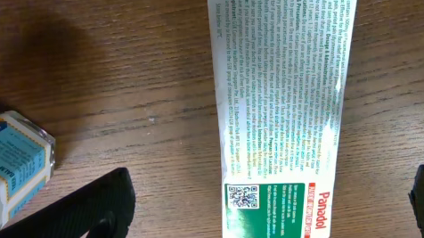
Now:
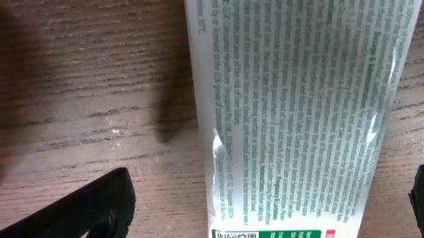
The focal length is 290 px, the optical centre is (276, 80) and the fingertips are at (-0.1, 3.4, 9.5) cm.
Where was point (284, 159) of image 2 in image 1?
[274, 124]
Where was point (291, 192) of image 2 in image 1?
[281, 151]
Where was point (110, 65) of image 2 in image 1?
[151, 68]
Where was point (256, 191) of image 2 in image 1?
[255, 149]
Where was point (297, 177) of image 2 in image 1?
[284, 138]
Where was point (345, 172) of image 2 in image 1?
[317, 133]
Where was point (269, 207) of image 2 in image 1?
[265, 163]
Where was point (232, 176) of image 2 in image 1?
[238, 138]
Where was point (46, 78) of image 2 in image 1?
[105, 79]
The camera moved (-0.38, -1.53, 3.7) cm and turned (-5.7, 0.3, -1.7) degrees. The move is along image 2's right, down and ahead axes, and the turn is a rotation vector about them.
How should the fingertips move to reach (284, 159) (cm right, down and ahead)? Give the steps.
In image 1: (274, 124)
Lens distortion: small
Without the rotation = (274, 124) rotated by (5.7, -0.3, 1.7) degrees = (272, 95)
Parallax in y = 95 - 159 = -64 px
Pixels from centre = 95 - 80 = 15 px
Depth = (focal length * move down - pixels from centre * move ahead) / parallax = (290 * (-1.53) - 15 * 3.7) / (-64) = (-443.7 - 55.5) / (-64) = -499.2 / (-64) = 7.8 cm
Right of the camera = (x - centre x) * depth / focal length = (284 - 276) * 7.8 / 290 = 0.2 cm
Down from the camera = (y - centre y) * depth / focal length = (159 - 80) * 7.8 / 290 = 2.1 cm
Offset = (right, down, depth) - fingertips = (0.2, 2.1, 7.8) - (-0.1, 3.4, 9.5) = (0.3, -1.3, -1.7) cm
Between the fingers? no
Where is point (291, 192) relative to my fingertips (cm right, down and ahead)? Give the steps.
In image 1: (281, 151)
Lens distortion: small
Without the rotation = (281, 151) rotated by (5.7, -0.3, 1.7) degrees = (278, 121)
Parallax in y = 121 - 192 = -71 px
Pixels from centre = 121 - 80 = 41 px
Depth = (focal length * move down - pixels from centre * move ahead) / parallax = (290 * (-1.53) - 41 * 3.7) / (-71) = (-443.7 - 151.7) / (-71) = -595.4 / (-71) = 8.4 cm
Right of the camera = (x - centre x) * depth / focal length = (291 - 276) * 8.4 / 290 = 0.4 cm
Down from the camera = (y - centre y) * depth / focal length = (192 - 80) * 8.4 / 290 = 3.2 cm
Offset = (right, down, depth) - fingertips = (0.4, 3.2, 8.4) - (-0.1, 3.4, 9.5) = (0.5, -0.2, -1.1) cm
Between the fingers? yes
